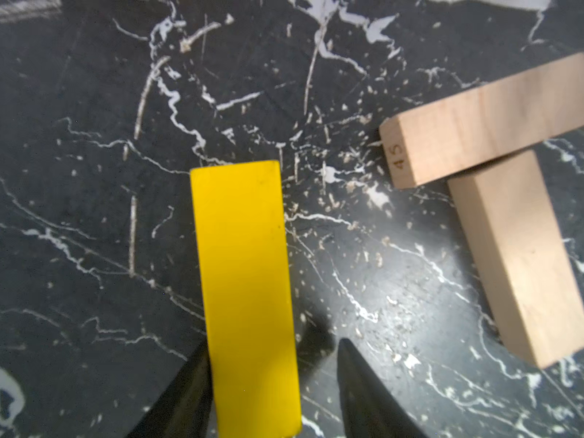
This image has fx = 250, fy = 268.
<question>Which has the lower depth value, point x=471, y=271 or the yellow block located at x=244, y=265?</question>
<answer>The yellow block located at x=244, y=265 is the nearer one.</answer>
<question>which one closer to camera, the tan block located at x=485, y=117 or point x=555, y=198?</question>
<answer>The tan block located at x=485, y=117, it seems.</answer>
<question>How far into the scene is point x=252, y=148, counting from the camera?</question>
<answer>The depth is 0.093 m.</answer>
